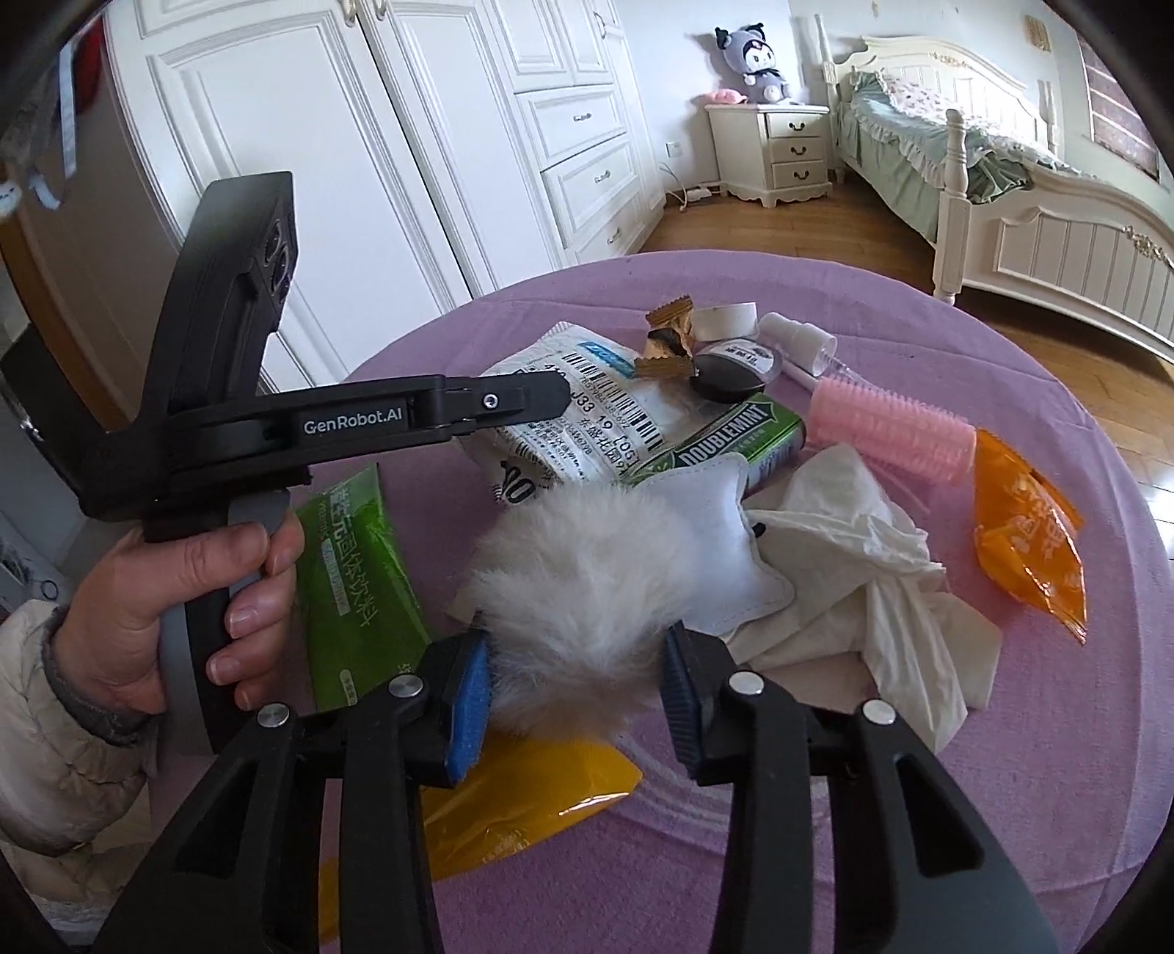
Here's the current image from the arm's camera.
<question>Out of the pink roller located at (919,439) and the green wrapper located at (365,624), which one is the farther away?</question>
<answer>Of the pink roller located at (919,439) and the green wrapper located at (365,624), the camera is farther from the green wrapper.</answer>
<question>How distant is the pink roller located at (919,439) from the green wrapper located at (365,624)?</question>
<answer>The pink roller located at (919,439) lies at a distance from the green wrapper located at (365,624) of about 9.0 in.</answer>
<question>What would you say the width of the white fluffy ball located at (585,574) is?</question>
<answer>In reality, the white fluffy ball located at (585,574) is 1.9 in wide.</answer>
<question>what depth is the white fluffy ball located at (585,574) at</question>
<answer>The white fluffy ball located at (585,574) appears at a camera distance of 4.2 in.</answer>
